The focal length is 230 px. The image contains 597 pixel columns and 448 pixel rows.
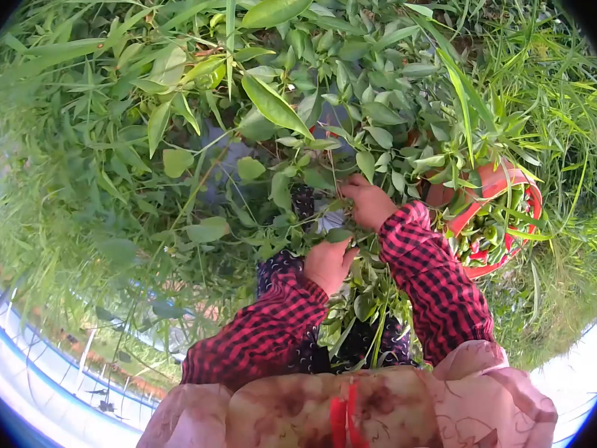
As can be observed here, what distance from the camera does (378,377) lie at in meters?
0.200

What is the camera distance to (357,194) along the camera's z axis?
373 millimetres

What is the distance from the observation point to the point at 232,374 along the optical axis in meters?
0.228

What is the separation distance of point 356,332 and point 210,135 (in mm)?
570

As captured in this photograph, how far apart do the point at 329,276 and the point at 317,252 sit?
0.041 metres

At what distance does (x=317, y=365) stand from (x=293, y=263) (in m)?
0.203

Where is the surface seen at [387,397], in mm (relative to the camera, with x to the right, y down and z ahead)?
(87, 165, 161)

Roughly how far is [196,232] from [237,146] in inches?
16.92

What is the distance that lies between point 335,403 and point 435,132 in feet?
1.317

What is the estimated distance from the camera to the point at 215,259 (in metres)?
0.723

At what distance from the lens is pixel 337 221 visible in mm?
811

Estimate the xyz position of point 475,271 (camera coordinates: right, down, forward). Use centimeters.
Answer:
(49.2, 13.0, 48.7)

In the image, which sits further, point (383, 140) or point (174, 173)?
point (174, 173)

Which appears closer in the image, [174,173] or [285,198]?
[174,173]

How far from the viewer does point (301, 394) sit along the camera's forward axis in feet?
0.621

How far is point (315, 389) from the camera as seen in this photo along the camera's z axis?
19.0 cm

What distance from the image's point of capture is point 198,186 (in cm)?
38.8

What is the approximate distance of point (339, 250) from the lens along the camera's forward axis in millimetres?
345

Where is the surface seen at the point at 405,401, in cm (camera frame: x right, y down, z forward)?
(10.3, 16.6, 15.0)

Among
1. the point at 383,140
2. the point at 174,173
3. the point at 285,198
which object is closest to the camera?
the point at 383,140

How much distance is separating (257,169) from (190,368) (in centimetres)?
34.7

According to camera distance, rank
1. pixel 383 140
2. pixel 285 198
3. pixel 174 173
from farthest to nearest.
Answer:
pixel 285 198 → pixel 174 173 → pixel 383 140
